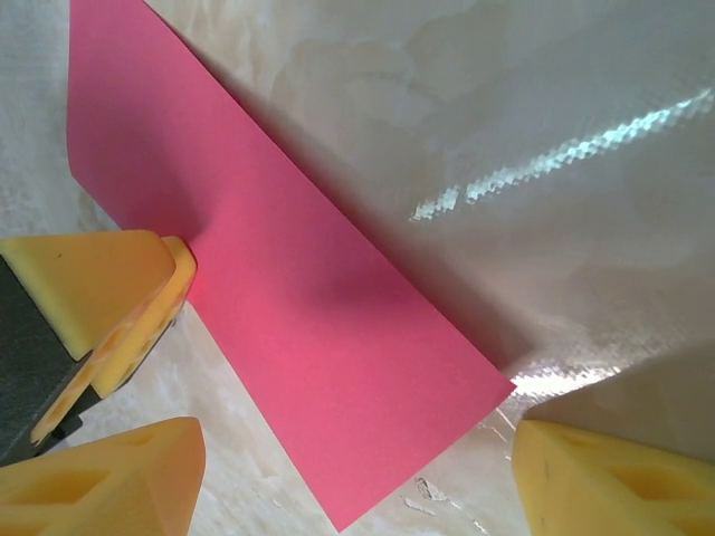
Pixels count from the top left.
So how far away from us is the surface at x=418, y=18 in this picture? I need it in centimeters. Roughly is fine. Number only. 8
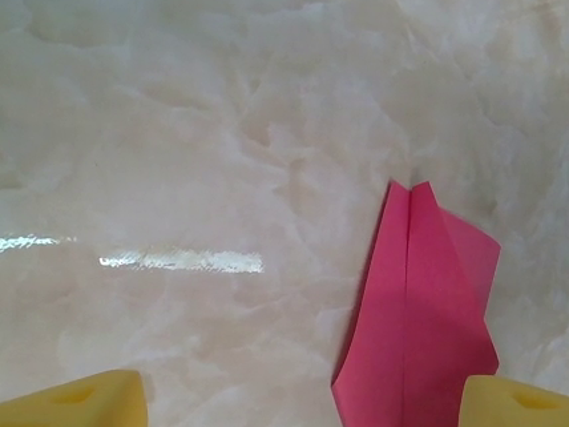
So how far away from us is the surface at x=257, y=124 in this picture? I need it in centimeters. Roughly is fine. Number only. 20
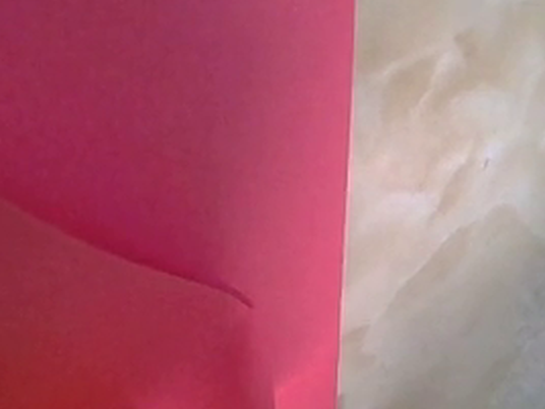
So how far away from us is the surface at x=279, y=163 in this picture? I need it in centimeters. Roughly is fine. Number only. 9
